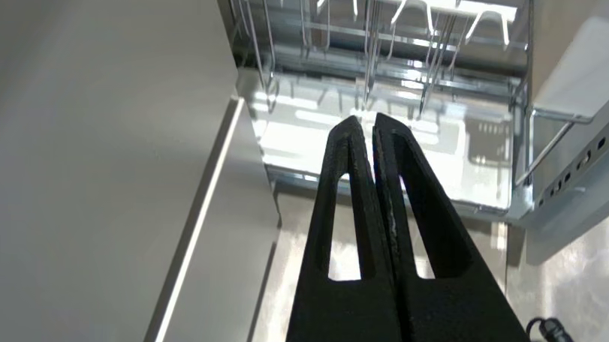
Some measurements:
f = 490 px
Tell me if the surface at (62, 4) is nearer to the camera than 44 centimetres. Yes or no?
Yes.
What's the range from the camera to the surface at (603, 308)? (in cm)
76.4 centimetres.
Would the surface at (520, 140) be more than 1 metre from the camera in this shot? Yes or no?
No.
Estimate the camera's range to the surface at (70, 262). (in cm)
23.0 centimetres.
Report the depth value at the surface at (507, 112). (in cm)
72.3 centimetres.
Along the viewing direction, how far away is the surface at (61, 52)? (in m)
0.195 metres.
